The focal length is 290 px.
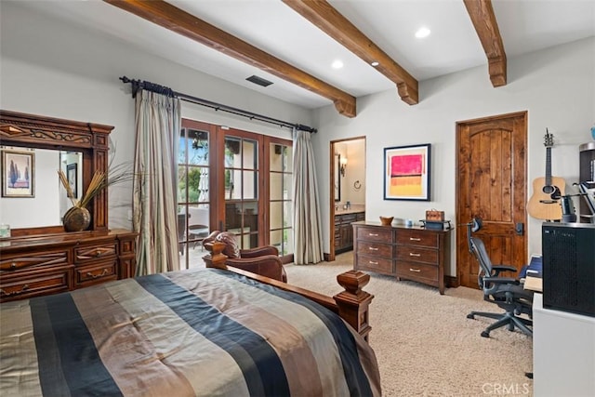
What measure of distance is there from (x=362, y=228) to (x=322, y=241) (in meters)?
1.23

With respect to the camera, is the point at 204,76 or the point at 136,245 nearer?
the point at 136,245

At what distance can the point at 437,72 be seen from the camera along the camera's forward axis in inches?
155

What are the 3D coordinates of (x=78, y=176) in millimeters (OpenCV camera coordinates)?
(-2090, -213, 2729)

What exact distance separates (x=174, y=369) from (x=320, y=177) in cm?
478

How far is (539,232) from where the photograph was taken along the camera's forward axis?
132 inches

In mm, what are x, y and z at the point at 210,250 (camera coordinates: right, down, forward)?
(-656, 393, 2156)

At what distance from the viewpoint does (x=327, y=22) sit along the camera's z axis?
2.48 metres

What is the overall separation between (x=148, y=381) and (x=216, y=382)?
193 mm

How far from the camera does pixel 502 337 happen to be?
8.36ft

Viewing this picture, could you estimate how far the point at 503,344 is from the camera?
2.42 m

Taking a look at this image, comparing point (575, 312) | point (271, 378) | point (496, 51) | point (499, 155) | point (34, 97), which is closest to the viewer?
point (271, 378)

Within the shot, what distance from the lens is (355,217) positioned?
255 inches

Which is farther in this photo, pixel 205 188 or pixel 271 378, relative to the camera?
pixel 205 188

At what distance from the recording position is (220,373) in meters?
0.88

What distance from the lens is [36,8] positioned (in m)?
2.50

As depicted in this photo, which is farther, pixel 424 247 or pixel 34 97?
pixel 424 247

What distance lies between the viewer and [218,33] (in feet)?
9.19

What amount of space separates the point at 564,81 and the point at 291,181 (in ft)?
12.7

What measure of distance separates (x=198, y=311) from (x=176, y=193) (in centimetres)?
236

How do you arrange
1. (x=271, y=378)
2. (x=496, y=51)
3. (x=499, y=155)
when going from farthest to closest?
(x=499, y=155) → (x=496, y=51) → (x=271, y=378)

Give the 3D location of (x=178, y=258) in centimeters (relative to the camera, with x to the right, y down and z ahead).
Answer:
(-140, 70, 337)

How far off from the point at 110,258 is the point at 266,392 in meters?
2.25
